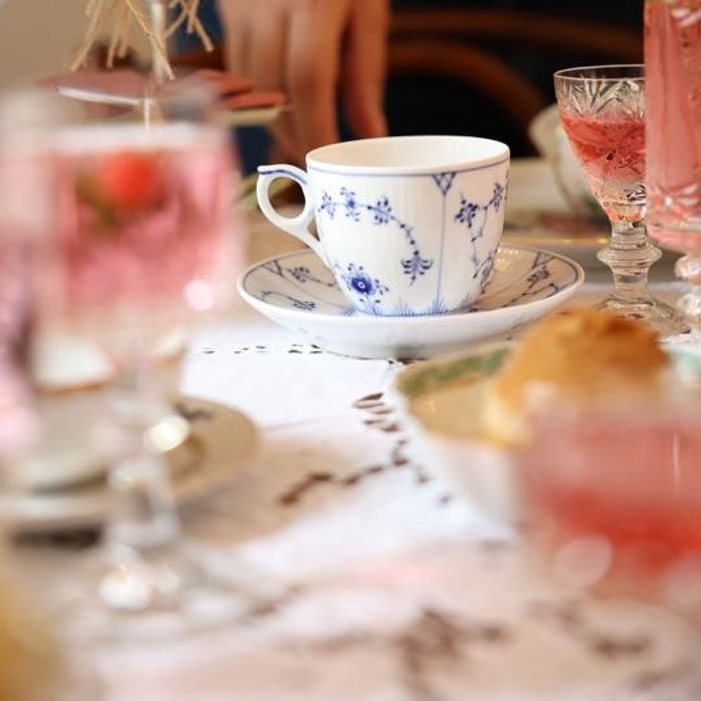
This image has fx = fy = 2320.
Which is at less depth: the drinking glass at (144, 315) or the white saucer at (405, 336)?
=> the drinking glass
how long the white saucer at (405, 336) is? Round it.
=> about 13 centimetres
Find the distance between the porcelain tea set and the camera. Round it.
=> about 89 centimetres
